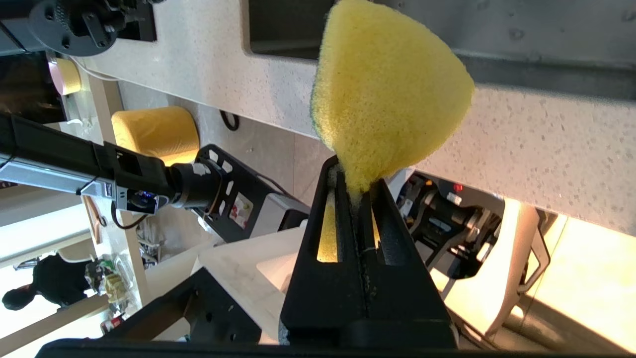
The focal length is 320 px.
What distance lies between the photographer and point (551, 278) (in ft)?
3.55

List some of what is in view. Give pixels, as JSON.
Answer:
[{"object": "yellow sponge", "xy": [387, 95]}]

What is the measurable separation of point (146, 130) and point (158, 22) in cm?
154.6

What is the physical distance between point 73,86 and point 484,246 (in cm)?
144.2

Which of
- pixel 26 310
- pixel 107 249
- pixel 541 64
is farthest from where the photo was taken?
pixel 26 310

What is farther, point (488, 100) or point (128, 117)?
point (128, 117)

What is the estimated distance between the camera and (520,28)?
0.42 metres

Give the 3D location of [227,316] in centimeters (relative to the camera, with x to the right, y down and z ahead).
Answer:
(-7.9, 11.6, 27.7)

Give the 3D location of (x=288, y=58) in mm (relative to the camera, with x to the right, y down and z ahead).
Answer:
(-43, -175, 444)

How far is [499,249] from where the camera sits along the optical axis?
919 millimetres

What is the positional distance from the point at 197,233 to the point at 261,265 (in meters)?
2.73

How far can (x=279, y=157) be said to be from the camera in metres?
1.79

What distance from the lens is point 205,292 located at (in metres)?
0.29

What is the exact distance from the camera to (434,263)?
0.94 metres

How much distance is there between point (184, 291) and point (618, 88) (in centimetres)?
43.7

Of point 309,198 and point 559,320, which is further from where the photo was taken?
point 309,198

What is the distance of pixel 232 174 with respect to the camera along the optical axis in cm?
62.8

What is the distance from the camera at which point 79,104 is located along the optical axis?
3.657 feet
